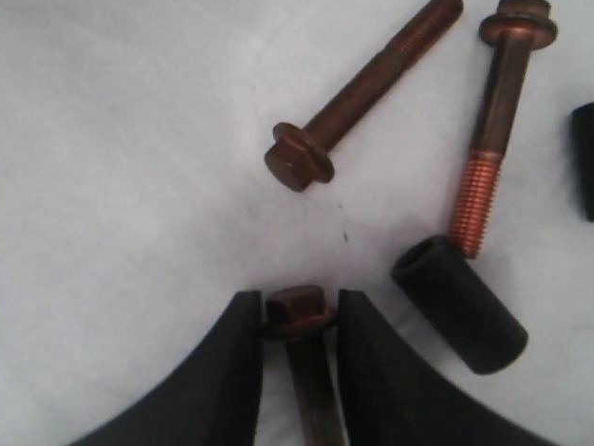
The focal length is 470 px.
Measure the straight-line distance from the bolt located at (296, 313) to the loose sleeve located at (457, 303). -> Roughly 0.041 m.
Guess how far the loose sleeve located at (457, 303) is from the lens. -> 0.118 m from the camera.
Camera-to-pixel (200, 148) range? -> Roughly 0.126 m.
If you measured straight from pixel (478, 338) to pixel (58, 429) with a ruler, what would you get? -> Close to 0.106 m.
